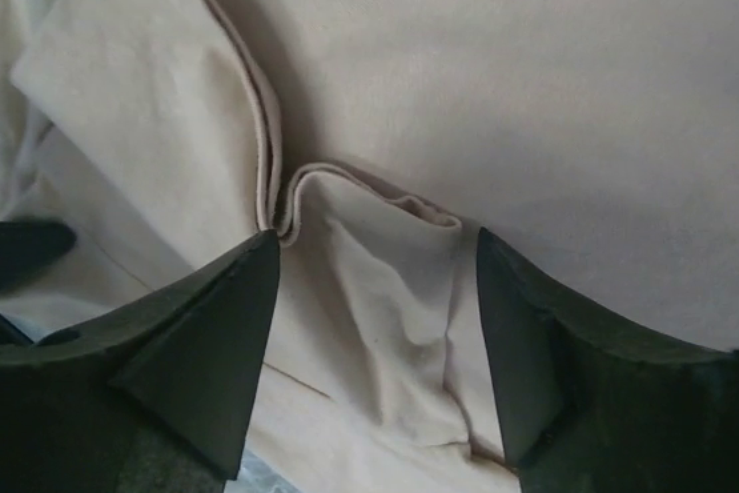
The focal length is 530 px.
the cloth @ (557, 49) lateral position vs fingertips = 1.6 inches to the right
forward reach from the jaw tips to the cloth @ (557, 49) = 0.6 inches
